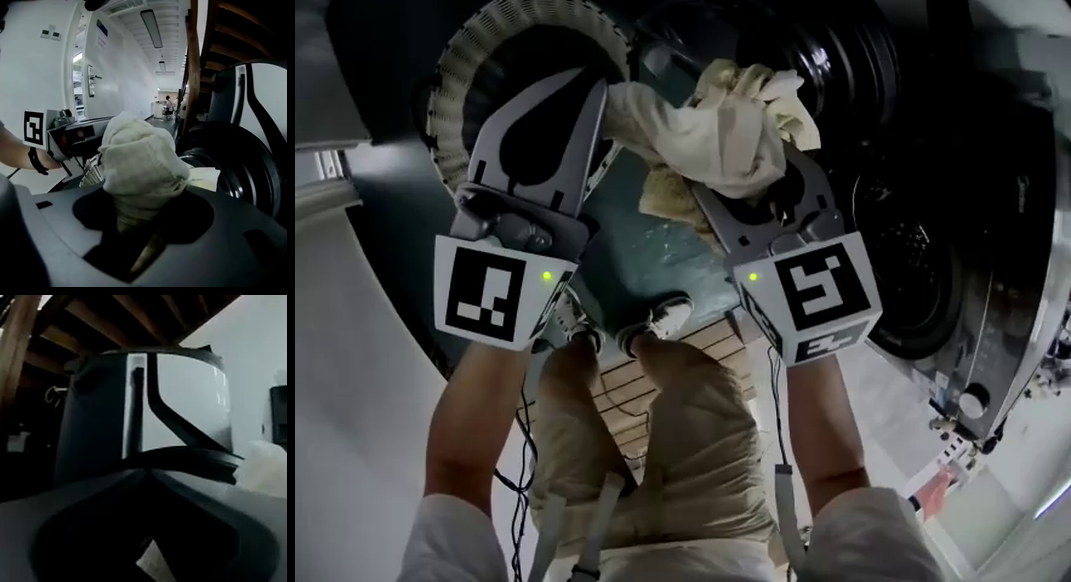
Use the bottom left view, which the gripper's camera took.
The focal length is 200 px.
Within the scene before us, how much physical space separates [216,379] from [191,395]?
0.372 ft

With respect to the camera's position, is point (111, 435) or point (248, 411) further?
point (248, 411)

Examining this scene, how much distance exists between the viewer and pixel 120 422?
2.200ft

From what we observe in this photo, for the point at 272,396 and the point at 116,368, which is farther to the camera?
the point at 116,368

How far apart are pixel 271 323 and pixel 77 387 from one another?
1.868 metres

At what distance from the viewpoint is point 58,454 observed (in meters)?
0.769

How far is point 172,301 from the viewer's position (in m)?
1.440

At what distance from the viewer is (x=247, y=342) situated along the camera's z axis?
5.282ft

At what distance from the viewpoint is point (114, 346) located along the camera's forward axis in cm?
158.1

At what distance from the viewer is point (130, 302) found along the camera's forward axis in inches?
49.21

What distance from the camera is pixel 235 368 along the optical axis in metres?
1.669

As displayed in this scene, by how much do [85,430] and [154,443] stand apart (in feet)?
0.834

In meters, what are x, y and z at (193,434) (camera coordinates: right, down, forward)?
(0.154, -0.009, 0.630)

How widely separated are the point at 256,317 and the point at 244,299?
9.50 inches

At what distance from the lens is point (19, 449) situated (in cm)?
144.1

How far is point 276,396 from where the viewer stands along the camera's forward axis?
410mm

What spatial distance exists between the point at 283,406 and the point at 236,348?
61.55 inches

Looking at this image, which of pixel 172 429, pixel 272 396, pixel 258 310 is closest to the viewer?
pixel 272 396

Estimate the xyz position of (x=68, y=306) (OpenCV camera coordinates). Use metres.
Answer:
(-0.493, -0.806, 1.040)

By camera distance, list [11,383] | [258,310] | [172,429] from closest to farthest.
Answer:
[172,429], [11,383], [258,310]

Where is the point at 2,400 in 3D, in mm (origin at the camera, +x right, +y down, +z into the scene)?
(-833, -175, 1044)

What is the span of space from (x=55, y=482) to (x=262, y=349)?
74.28 inches

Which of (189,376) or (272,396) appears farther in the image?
(189,376)
